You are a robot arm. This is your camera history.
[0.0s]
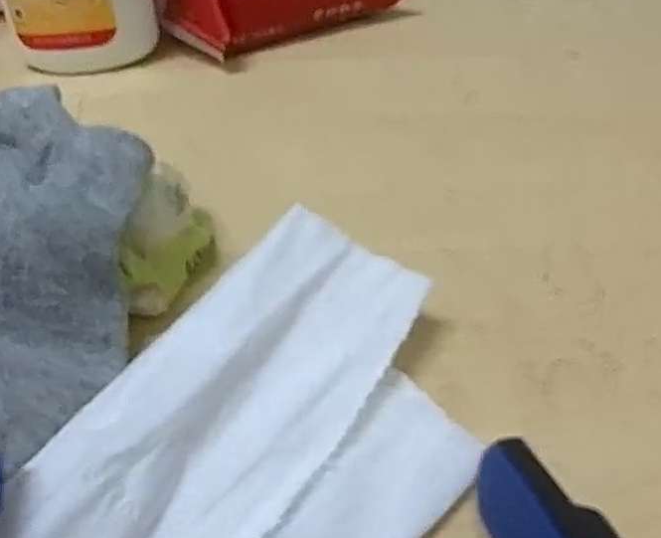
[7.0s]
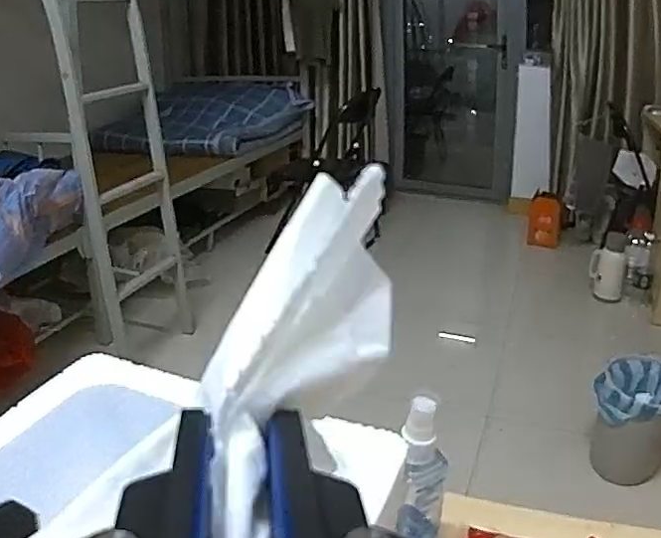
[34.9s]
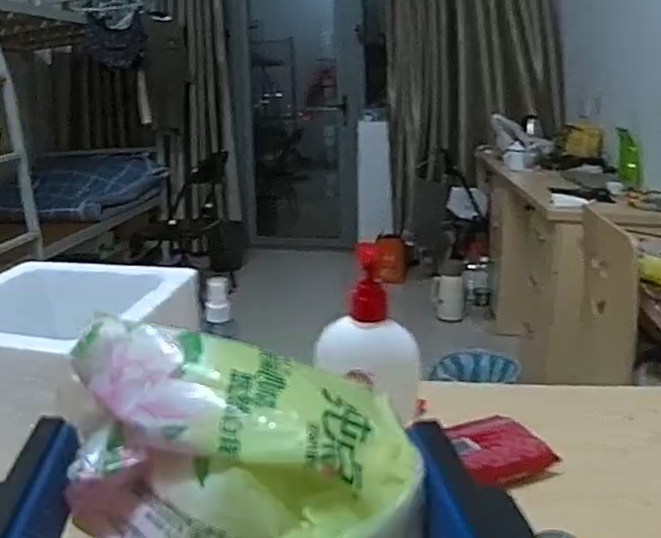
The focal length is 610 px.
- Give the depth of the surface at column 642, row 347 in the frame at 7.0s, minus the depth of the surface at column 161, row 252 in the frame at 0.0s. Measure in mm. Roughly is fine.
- 1941 mm
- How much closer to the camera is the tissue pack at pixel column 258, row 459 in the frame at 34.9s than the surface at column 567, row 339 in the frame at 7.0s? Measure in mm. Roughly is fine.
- 2082 mm
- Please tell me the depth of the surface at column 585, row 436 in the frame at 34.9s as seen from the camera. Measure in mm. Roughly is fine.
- Approx. 541 mm
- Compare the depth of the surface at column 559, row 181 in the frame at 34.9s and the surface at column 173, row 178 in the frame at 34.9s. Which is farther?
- The surface at column 173, row 178 in the frame at 34.9s
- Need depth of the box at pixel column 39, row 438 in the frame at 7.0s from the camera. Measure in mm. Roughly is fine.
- Approx. 253 mm
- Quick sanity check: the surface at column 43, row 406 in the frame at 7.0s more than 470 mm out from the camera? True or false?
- False
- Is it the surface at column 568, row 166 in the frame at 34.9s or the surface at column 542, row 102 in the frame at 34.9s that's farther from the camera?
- The surface at column 542, row 102 in the frame at 34.9s
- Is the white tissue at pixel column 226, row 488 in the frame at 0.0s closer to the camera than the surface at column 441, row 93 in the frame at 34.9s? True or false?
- True
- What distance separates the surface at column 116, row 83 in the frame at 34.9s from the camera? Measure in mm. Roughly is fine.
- Approx. 3803 mm
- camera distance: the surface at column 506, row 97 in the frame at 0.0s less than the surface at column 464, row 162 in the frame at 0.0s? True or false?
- False
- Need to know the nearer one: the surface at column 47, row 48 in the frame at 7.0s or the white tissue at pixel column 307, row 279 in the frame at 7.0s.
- The white tissue at pixel column 307, row 279 in the frame at 7.0s
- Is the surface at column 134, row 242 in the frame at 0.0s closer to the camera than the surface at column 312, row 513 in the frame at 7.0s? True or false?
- False
